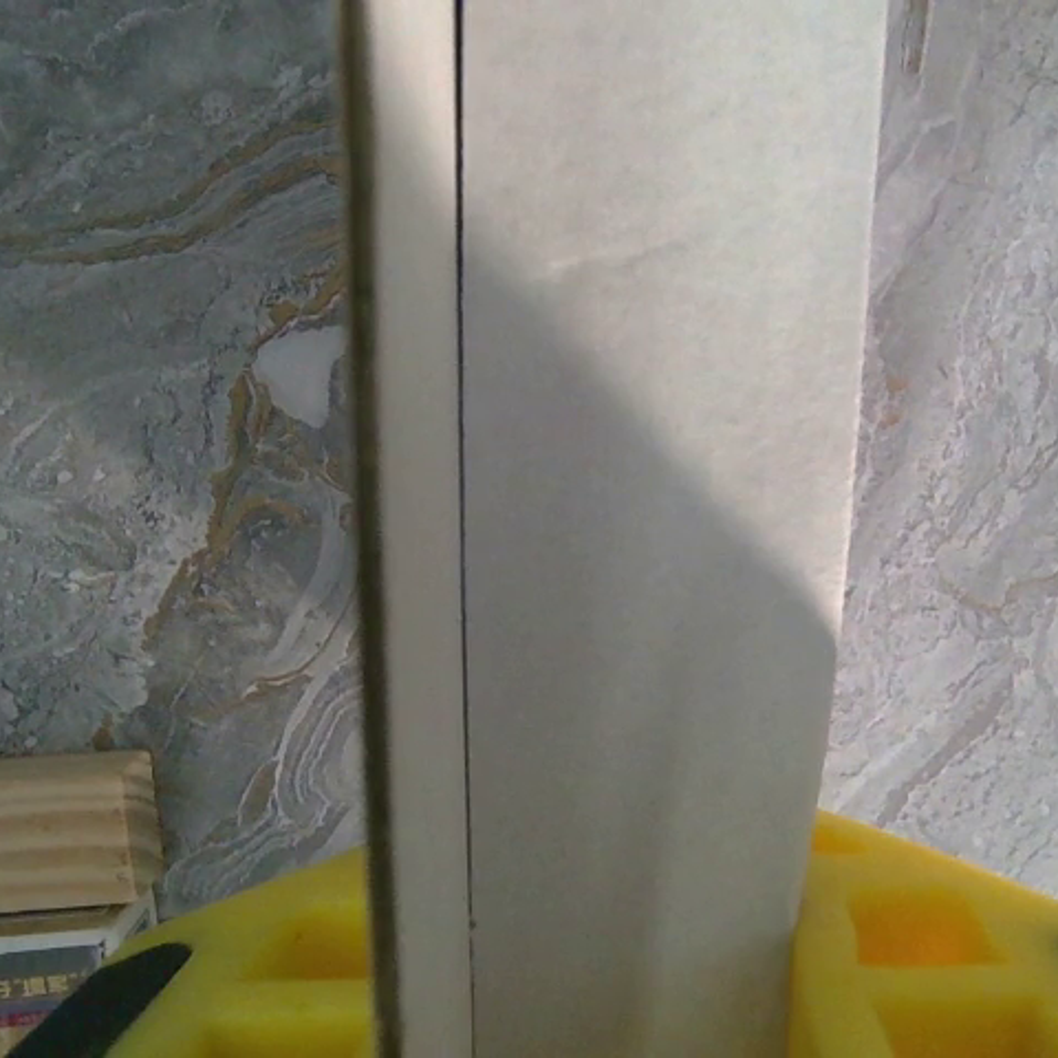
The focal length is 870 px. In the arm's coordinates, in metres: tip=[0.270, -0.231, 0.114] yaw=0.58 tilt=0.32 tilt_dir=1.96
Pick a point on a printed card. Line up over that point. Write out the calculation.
Printed card: pixel (1, 968)
Going straight down, the gripper lands at: (618, 855)
Error right in the image ≈ -0.121 m
Error up in the image ≈ -0.063 m
Image right, in the arm's axes = (cos(yaw), sin(yaw)) = (cos(0.58), sin(0.58)) = (0.836, 0.548)
Image up, in the arm's axes = (-sin(yaw), cos(yaw)) = (-0.548, 0.836)
Move = error right × image right + error up × image up = -0.121 × (0.836, 0.548) + (-0.063) × (-0.548, 0.836) = (-0.067, -0.119) m
New position = tip + move = (0.270, -0.231) + (-0.067, -0.119) = (0.203, -0.350) m
Length of the move = √((-0.067)² + (-0.119)²) = 0.137 m
Already lined up (within 0.02 m)? 0.137 ≥ 0.02, so no
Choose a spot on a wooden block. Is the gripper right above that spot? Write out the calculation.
Wooden block: pixel (23, 827)
Going straight down, the gripper lands at: (618, 855)
Error right in the image ≈ -0.116 m
Error up in the image ≈ -0.034 m (measured in the arm's xy plane; from this camera angle, the point appears above the landing spot)
Image right, in the arm's axes = (cos(yaw), sin(yaw)) = (cos(0.58), sin(0.58)) = (0.836, 0.548)
Image up, in the arm's axes = (-sin(yaw), cos(yaw)) = (-0.548, 0.836)
Move = error right × image right + error up × image up = -0.116 × (0.836, 0.548) + (-0.034) × (-0.548, 0.836) = (-0.078, -0.092) m
New position = tip + move = (0.270, -0.231) + (-0.078, -0.092) = (0.192, -0.323) m
Length of the move = √((-0.078)² + (-0.092)²) = 0.121 m
Lined up (within 0.02 m)? 0.121 ≥ 0.02, so no
